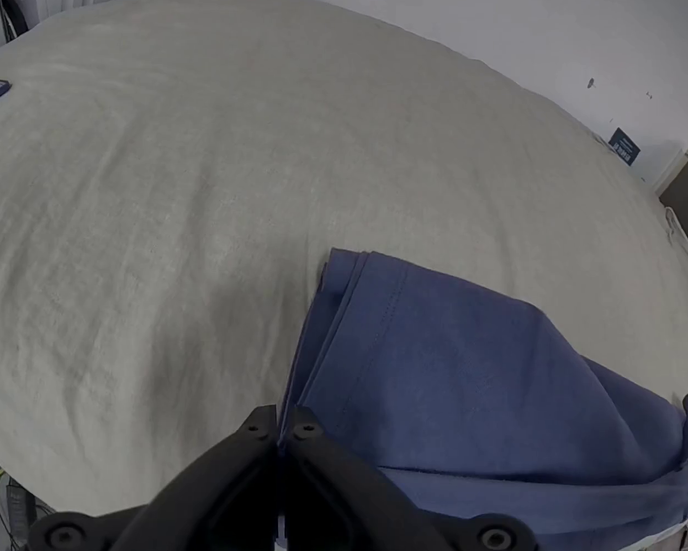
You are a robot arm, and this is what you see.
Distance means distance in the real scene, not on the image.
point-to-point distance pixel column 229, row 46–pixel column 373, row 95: 19.2 cm
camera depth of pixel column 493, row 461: 14.8 cm
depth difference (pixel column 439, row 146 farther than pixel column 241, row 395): 17.1 cm
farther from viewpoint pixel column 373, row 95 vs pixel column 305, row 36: Pixel column 305, row 36
